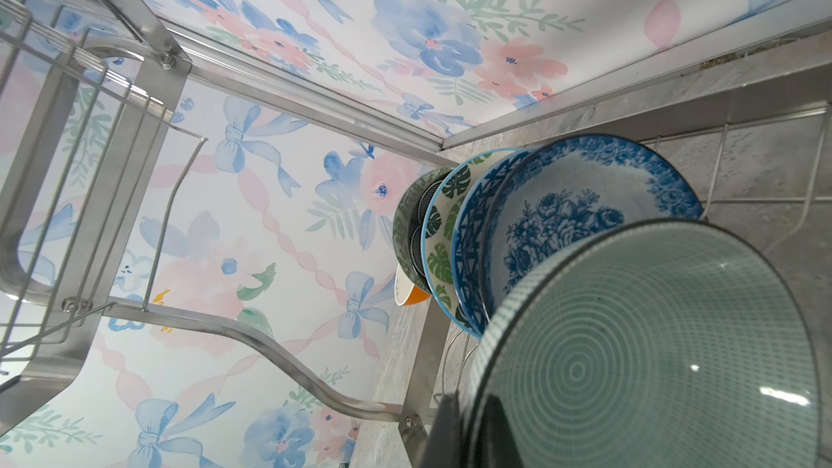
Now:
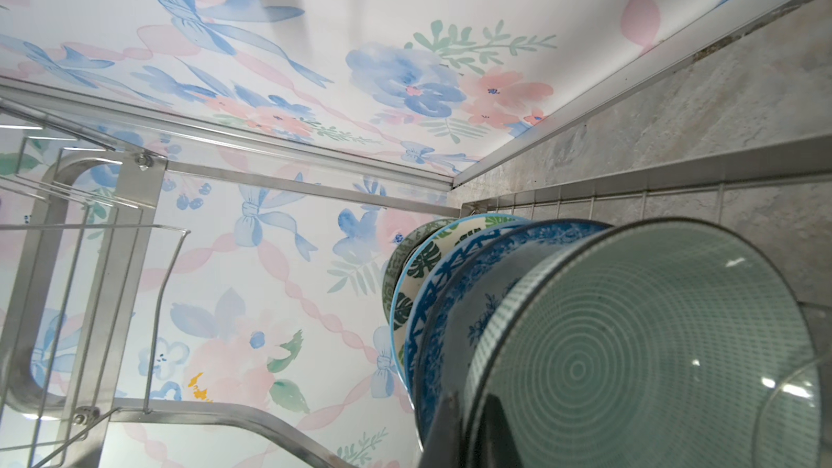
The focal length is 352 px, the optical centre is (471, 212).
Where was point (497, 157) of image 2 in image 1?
[496, 126]
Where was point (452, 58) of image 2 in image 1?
[482, 20]
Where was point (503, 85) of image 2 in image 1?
[523, 56]
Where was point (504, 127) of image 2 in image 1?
[510, 97]
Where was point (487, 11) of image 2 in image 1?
out of view
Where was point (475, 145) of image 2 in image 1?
[476, 110]
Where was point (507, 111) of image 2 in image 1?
[518, 82]
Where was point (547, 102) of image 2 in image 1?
[559, 81]
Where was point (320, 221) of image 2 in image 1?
[305, 159]
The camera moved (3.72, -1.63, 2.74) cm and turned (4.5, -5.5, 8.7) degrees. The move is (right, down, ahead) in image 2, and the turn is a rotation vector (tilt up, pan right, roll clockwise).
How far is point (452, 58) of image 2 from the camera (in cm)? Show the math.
Same point in image 1: (482, 20)
Lens distortion: small, but non-square pixels can throw off triangulation
Depth ≈ 33.6 cm
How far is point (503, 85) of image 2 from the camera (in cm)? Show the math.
Same point in image 1: (523, 56)
Lens distortion: small, but non-square pixels can throw off triangulation
Depth ≈ 36.3 cm
